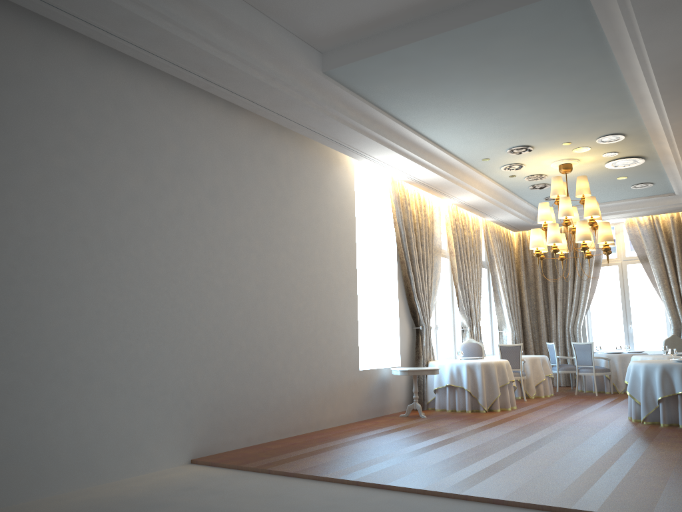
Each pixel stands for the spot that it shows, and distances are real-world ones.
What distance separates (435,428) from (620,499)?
3.91m

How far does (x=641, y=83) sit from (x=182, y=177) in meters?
5.62

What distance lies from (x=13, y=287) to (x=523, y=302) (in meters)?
13.1

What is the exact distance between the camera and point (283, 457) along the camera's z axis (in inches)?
248

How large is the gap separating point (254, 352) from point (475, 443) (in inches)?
112

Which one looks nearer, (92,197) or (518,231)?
(92,197)

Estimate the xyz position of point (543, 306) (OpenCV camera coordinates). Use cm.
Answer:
(525, 130, 1529)

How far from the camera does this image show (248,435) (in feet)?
23.1

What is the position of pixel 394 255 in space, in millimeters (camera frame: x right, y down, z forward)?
(968, -18, 10667)

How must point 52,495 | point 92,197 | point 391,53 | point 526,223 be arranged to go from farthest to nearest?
1. point 526,223
2. point 391,53
3. point 92,197
4. point 52,495

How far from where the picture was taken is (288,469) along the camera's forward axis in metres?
5.68

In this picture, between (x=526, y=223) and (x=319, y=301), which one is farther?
(x=526, y=223)

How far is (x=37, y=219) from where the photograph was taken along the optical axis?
5138 millimetres

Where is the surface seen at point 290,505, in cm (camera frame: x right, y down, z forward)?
(-39, 193, 457)

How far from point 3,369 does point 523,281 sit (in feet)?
43.4

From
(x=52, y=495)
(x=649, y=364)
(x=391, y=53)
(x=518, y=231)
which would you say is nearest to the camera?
(x=52, y=495)

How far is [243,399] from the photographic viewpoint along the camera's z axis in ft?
23.1

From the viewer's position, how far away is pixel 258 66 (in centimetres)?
630

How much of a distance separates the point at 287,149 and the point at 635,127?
17.3ft

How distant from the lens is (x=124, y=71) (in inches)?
239

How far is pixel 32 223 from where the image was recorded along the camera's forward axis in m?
5.10

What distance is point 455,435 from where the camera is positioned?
750cm

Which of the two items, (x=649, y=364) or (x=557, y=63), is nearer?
(x=557, y=63)
